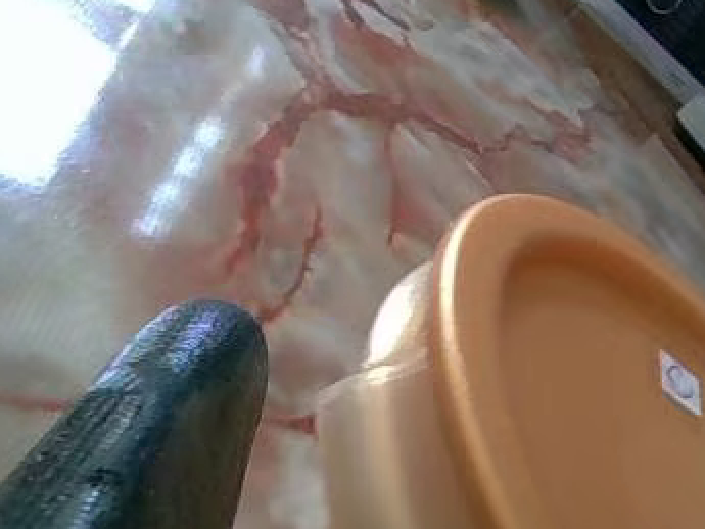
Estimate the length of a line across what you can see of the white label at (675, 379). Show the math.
Real size ≈ 1.3 cm
Opposite edges: (660, 364), (702, 406)
Apparent size = sqrt((702 - 660)^2 + (406 - 364)^2) = 59 px
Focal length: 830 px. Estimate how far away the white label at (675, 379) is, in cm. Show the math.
Distance from the camera = focal length * real size / apparent size = 830 * 1.3 / 59 = 18.3 cm
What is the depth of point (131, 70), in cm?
21.0
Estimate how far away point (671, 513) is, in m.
0.138
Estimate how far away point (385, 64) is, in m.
0.333
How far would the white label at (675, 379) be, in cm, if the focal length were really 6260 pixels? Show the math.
Distance from the camera = focal length * real size / apparent size = 6260 * 1.3 / 59 = 137.9 cm
